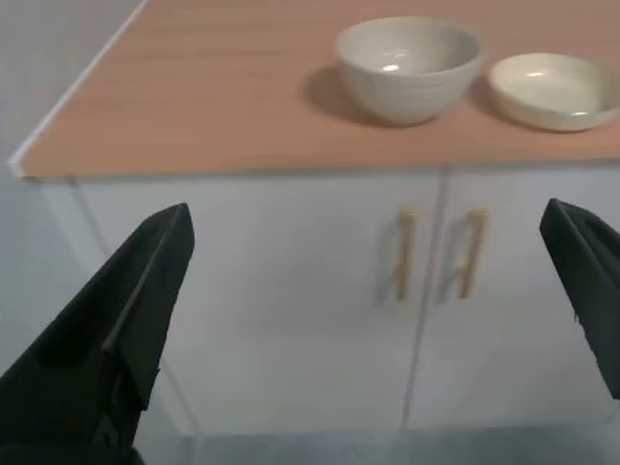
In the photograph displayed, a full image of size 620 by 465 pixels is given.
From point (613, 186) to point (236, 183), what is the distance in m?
0.35

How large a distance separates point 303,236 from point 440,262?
151 mm

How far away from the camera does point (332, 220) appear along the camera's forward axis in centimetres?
46.2

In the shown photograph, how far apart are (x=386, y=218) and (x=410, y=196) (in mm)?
33

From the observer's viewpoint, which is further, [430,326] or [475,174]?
[430,326]

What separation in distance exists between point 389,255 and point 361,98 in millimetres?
162

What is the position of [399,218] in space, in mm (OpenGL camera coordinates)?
(88, 13, -460)

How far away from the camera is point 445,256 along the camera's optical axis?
497 millimetres

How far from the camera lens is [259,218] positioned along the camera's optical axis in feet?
1.51

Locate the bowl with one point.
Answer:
(407, 66)

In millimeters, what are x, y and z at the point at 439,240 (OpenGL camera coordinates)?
(132, -8, -480)

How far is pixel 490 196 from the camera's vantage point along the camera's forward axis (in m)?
0.44

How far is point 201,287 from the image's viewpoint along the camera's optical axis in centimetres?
53.3

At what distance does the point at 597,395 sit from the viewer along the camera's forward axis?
714mm

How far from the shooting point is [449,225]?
0.47m

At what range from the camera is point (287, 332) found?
59.1cm
